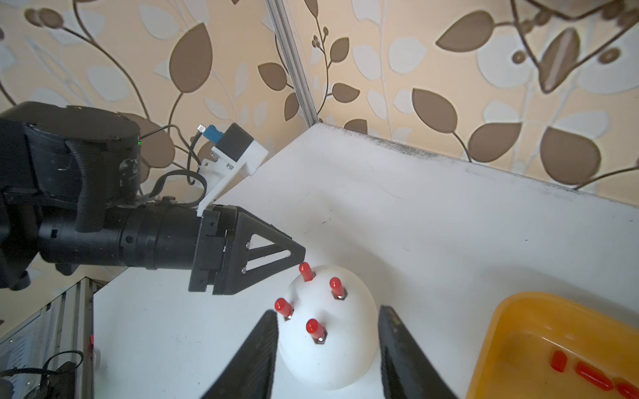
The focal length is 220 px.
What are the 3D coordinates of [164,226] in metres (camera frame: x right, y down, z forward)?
(-0.144, 0.026, 0.200)

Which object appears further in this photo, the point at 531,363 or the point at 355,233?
the point at 355,233

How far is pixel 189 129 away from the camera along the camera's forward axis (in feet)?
1.885

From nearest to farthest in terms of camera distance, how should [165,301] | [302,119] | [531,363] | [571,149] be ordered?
[531,363] < [571,149] < [165,301] < [302,119]

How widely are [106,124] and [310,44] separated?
55.2 cm

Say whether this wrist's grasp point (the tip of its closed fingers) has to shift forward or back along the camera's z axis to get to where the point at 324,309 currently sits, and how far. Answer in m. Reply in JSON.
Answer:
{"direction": "forward", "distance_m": 0.142}

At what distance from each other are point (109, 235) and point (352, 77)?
55.4 cm

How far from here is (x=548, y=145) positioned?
1.199 ft

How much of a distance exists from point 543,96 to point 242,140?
43.7 centimetres

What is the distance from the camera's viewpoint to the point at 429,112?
481 mm

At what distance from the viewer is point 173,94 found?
52.8cm

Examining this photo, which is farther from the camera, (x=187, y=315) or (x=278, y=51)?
(x=278, y=51)

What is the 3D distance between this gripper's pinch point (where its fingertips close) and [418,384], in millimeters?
47

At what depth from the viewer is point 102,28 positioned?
42.1cm

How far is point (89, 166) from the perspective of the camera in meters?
0.166

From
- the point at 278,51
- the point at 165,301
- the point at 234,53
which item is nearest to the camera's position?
the point at 165,301

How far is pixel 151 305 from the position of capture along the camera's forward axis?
0.435 meters

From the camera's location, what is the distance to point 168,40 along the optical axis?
0.488 meters

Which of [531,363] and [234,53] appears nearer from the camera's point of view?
[531,363]

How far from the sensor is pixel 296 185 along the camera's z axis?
1.838 ft

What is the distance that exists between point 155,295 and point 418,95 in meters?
0.662

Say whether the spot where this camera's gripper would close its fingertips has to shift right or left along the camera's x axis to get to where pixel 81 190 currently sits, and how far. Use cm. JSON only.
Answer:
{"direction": "left", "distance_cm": 18.7}

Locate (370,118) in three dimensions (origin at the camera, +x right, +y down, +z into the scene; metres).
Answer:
(0.124, -0.192, 0.604)

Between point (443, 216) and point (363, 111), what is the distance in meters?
0.344

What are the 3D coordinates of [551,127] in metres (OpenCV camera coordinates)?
(0.356, -0.099, 0.350)

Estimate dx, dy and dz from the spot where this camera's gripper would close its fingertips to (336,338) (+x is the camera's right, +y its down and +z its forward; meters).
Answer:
(0.011, 0.084, 0.129)

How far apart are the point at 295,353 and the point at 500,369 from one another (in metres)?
0.221
